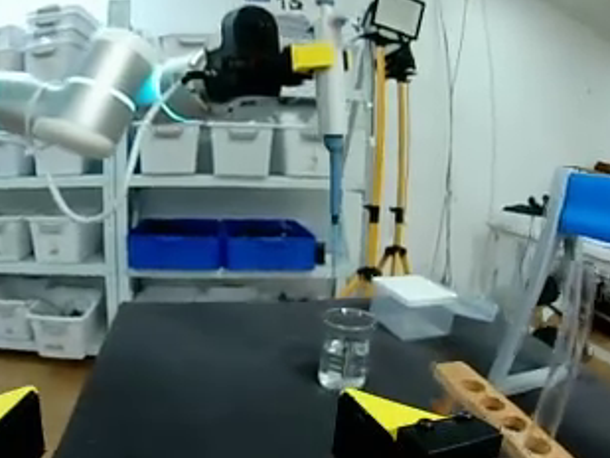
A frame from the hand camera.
The point at <518, 330> has a depth from the camera of 0.4m.
With the point at <271, 176> set to zero depth, the point at <528, 214> sits at 0.4m.
The point at <218, 127> has a depth from the camera of 1.7m.
From the viewpoint of this photo, the point at <38, 372> is 1.6m away.
